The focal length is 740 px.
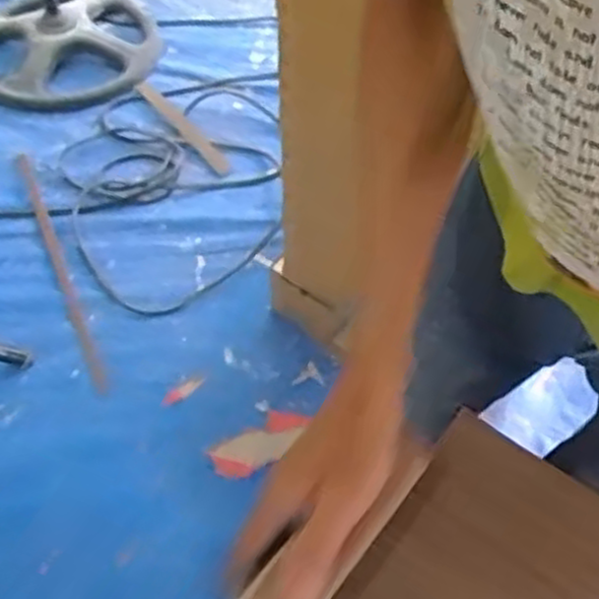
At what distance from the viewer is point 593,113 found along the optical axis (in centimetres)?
24.0

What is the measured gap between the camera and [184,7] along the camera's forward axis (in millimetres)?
2055

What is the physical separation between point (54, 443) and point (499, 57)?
122.2 centimetres

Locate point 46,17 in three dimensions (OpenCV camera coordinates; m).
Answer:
(-0.635, -0.713, 1.940)

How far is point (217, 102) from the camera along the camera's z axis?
1.794 metres

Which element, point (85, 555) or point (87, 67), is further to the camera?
point (87, 67)

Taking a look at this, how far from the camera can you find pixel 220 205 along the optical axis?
161.9 centimetres

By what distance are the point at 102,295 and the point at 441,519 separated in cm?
113.8

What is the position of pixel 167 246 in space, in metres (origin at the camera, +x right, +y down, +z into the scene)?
(-0.267, -0.107, 1.548)

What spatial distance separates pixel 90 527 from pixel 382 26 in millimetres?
1054

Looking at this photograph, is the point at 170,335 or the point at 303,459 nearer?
the point at 303,459

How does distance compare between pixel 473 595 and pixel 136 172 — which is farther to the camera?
pixel 136 172

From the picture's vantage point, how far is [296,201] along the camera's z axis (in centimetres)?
124.5

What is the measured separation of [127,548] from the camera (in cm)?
121.6

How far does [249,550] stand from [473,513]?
13.9cm

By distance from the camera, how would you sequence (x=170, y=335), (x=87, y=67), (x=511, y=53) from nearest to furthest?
(x=511, y=53), (x=170, y=335), (x=87, y=67)

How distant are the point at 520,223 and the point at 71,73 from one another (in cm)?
161.4

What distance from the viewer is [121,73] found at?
188.2 centimetres

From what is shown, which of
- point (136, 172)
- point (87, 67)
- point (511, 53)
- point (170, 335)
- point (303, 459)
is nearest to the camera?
point (511, 53)

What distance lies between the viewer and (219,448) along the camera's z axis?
1.283 metres

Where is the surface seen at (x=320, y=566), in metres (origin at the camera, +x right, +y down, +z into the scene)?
(0.011, 0.139, 0.386)

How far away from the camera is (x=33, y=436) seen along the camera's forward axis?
133.4cm

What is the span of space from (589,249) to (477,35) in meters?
0.096
